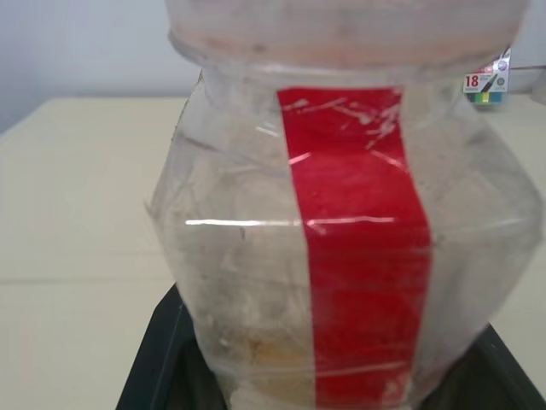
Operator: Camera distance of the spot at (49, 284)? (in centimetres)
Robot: 23.8
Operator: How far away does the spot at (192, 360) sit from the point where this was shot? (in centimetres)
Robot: 6.2
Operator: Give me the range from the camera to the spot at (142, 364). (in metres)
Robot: 0.060
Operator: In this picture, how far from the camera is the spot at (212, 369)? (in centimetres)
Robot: 6.6
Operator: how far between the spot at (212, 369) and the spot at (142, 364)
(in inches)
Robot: 0.5
